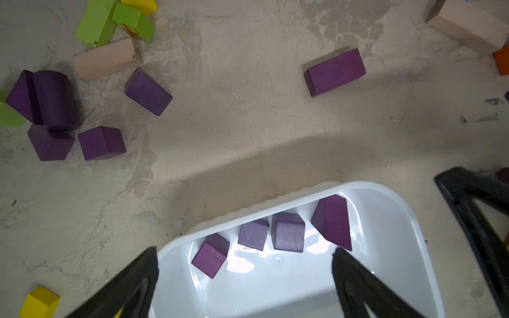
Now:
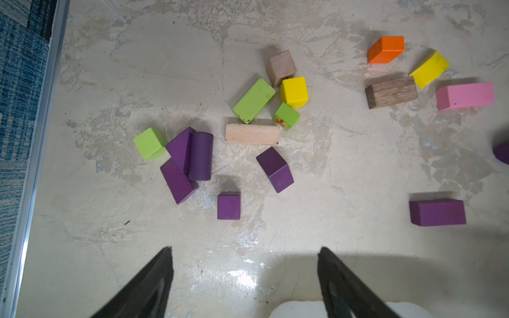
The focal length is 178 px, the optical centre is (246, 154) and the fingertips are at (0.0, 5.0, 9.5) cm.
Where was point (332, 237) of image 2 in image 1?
[230, 143]
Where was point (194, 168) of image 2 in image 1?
[46, 115]
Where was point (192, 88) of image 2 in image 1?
[33, 32]
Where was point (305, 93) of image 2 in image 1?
out of view
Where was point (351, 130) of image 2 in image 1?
[220, 16]
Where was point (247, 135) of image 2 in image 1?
[99, 59]
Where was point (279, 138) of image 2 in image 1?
[140, 53]
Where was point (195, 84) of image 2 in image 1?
[34, 27]
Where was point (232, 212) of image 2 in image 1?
[97, 147]
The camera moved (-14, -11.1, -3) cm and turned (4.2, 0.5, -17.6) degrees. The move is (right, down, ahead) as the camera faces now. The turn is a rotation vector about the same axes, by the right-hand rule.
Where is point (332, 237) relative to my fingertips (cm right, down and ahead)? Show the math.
In image 1: (230, 143)
Lens distortion: small
Corrected for the turn = (230, 143) rotated by (-4.2, -0.5, 17.6) degrees = (231, 151)
Shift in x = 231 - 332 = -101 px
Pixels from centre = 231 - 246 = -15 px
Depth = (focal length * move right - pixels from centre * move ahead) / shift = (178 * (-14) - (-15) * (-3)) / (-101) = (-2492 - 45) / (-101) = -2537 / (-101) = 25.1 cm
Right of the camera ≈ 12.2 cm
Down from the camera ≈ 11.0 cm
From the fingertips = (right, down, depth) - fingertips = (12.2, 11.0, 25.1) - (0.0, 5.0, 9.5) = (12.2, 6.0, 15.6) cm
Between the fingers? no
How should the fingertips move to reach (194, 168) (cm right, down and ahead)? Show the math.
In image 1: (46, 115)
Lens distortion: small
Corrected for the turn = (46, 115) rotated by (-4.2, -0.5, 17.6) degrees = (67, 70)
Shift in x = 67 - 194 = -127 px
Pixels from centre = 67 - 246 = -179 px
Depth = (focal length * move right - pixels from centre * move ahead) / shift = (178 * (-14) - (-179) * (-3)) / (-127) = (-2492 - 537) / (-127) = -3029 / (-127) = 23.9 cm
Right of the camera ≈ -6.9 cm
Down from the camera ≈ 1.7 cm
From the fingertips = (right, down, depth) - fingertips = (-6.9, 1.7, 23.9) - (0.0, 5.0, 9.5) = (-6.9, -3.3, 14.4) cm
Between the fingers? no
